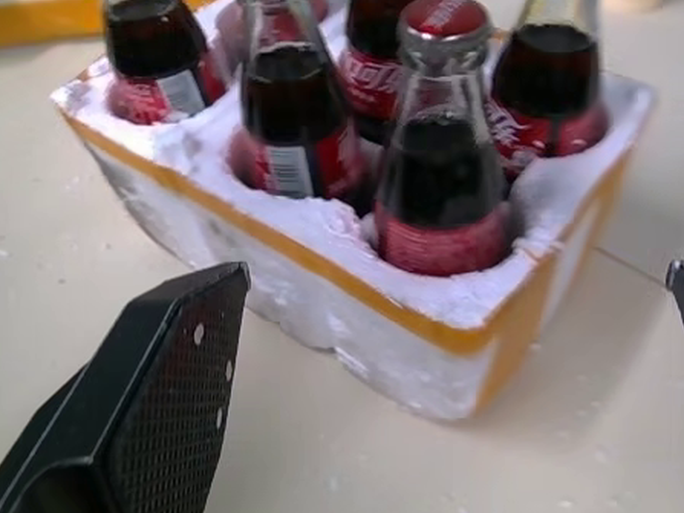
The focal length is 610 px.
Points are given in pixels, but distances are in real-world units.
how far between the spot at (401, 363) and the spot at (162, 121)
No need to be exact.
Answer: 16 cm.
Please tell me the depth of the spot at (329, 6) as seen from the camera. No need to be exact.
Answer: 31 cm.
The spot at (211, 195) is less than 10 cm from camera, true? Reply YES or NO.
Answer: NO.
